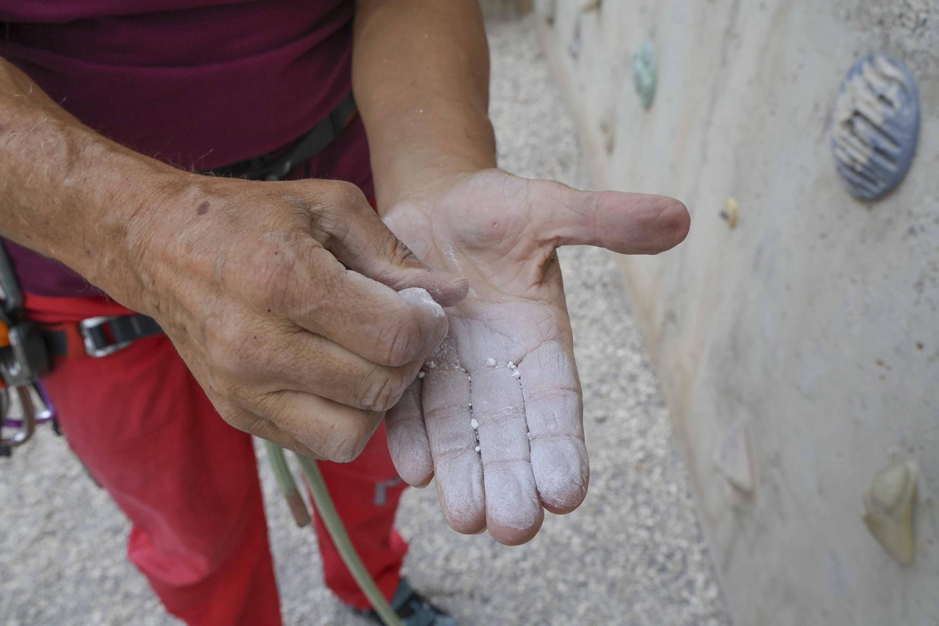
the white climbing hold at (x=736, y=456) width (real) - 4.4 centimeters
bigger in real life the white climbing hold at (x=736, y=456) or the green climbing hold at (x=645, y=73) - The green climbing hold
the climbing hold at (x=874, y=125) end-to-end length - 11.6 centimeters
